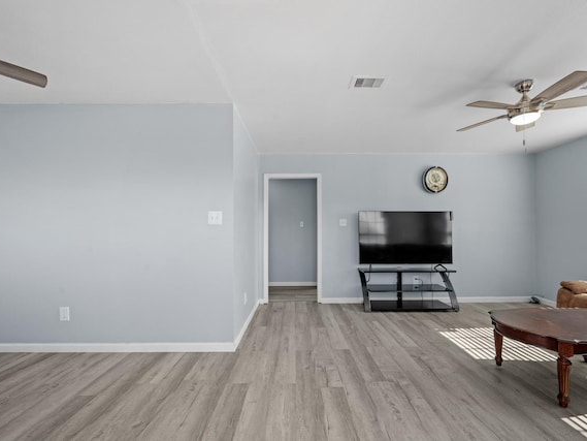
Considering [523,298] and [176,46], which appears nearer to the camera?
[176,46]

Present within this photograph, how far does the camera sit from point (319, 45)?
7.12ft

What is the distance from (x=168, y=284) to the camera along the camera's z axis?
319 centimetres

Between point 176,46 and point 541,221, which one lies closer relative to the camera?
point 176,46

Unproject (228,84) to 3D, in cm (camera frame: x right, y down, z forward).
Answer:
(-55, -116, 278)

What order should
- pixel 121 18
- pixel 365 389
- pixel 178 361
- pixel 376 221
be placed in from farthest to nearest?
pixel 376 221
pixel 178 361
pixel 365 389
pixel 121 18

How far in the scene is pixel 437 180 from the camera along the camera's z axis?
529cm

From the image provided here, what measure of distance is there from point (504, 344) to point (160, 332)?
136 inches

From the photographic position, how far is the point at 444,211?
5.23 metres

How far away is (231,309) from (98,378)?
46.1 inches

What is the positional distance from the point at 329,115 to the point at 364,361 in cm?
249

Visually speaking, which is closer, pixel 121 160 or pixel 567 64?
pixel 567 64

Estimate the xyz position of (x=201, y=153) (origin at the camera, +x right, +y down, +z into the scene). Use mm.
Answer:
(-898, -658, 3217)

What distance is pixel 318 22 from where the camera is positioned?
6.28 ft

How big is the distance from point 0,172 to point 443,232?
554 centimetres

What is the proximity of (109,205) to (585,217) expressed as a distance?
234 inches

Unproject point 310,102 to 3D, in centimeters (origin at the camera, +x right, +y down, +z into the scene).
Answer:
(16, -115, 318)

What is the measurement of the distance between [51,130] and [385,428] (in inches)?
150

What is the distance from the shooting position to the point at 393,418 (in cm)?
200

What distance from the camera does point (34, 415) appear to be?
2107 millimetres

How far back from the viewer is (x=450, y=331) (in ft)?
12.4

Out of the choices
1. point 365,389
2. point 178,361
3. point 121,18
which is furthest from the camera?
point 178,361

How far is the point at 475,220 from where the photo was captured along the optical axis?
17.5 ft
